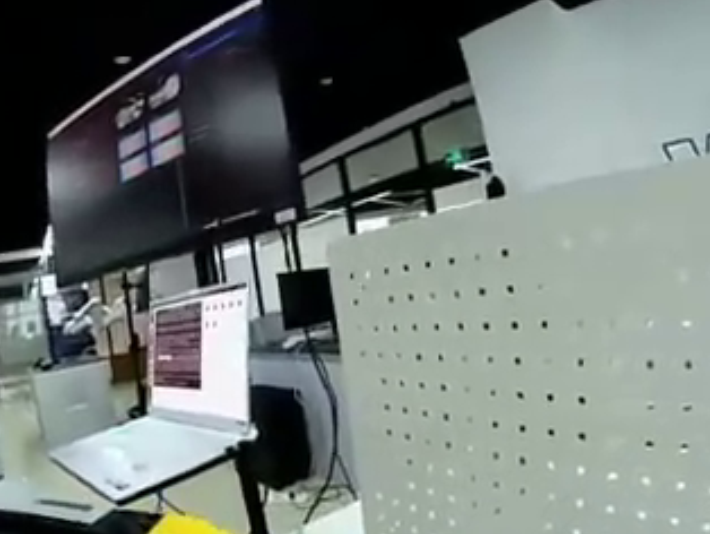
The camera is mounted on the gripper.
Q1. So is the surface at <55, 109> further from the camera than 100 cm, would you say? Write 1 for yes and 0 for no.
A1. 1

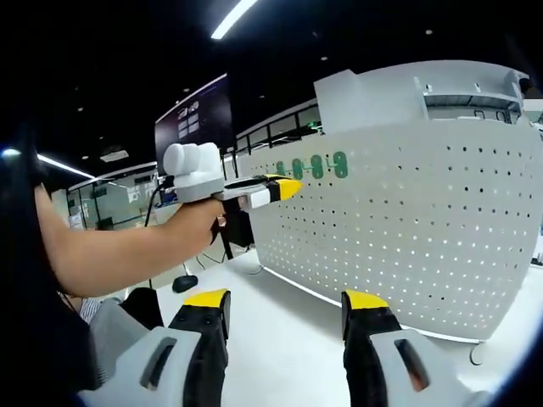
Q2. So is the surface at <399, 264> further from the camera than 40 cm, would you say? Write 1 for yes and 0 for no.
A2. 0

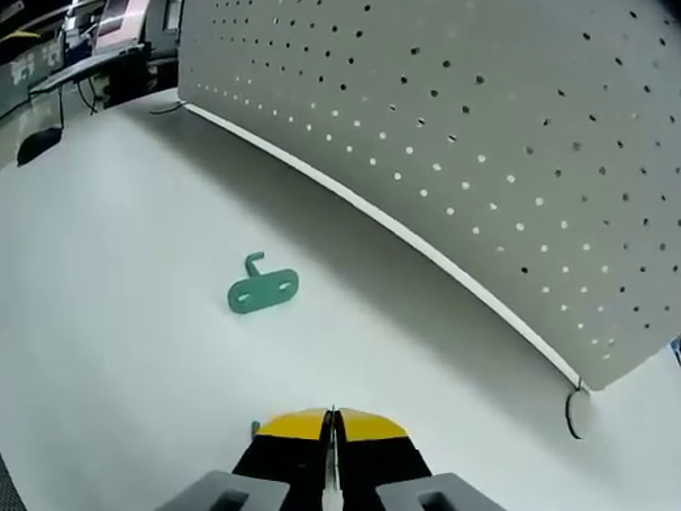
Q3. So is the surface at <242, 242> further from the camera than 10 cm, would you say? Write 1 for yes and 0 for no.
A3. 1

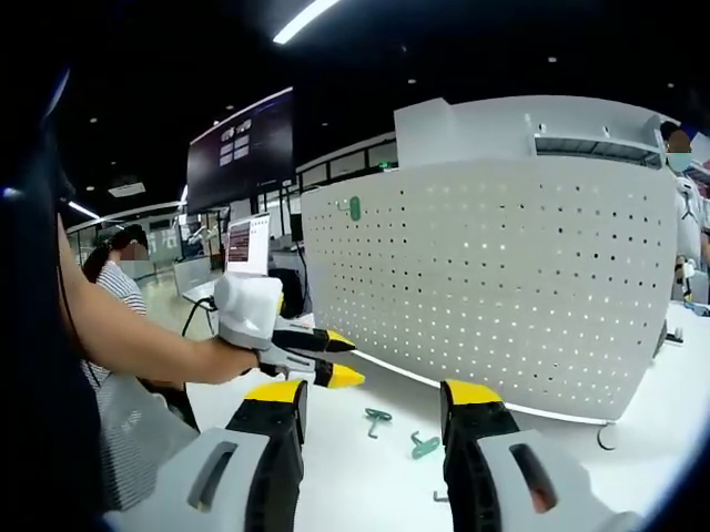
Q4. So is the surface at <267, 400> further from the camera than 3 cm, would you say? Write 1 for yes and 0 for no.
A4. 1

